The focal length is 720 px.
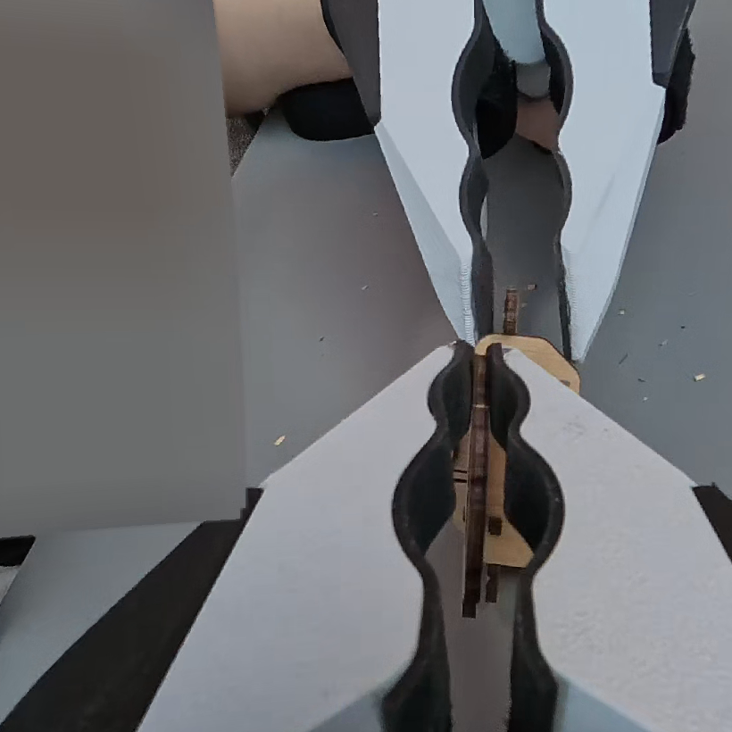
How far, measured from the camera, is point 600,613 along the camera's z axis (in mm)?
72

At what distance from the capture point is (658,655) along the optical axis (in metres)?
0.067

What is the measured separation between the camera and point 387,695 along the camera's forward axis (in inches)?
2.67

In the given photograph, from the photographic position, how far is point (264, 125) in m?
0.393
